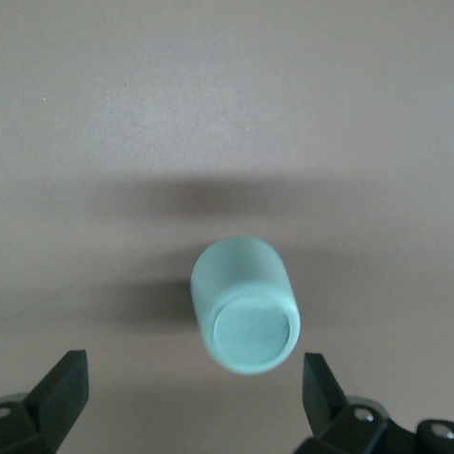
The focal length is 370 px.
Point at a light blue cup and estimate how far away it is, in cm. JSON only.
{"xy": [245, 306], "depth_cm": 20.0}
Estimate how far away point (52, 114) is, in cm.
25.4
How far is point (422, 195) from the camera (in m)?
0.281
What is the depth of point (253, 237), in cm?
27.9
